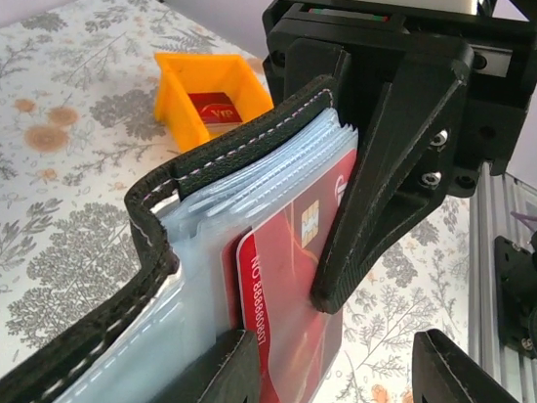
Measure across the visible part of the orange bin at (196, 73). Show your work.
Real size: about 13.5 cm
Opposite edges: (154, 111), (247, 64)
Size in the image = sqrt((247 - 154)^2 + (111 - 64)^2) = 104 px
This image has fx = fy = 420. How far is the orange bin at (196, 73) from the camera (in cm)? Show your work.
Distance = focal length * real size / size in the image = 420 * 13.5 / 104 = 54.5 cm
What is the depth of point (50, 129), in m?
0.463
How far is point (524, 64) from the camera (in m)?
0.137
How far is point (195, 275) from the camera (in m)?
0.077
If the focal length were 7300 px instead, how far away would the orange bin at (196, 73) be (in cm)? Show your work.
Distance = focal length * real size / size in the image = 7300 * 13.5 / 104 = 947.6 cm
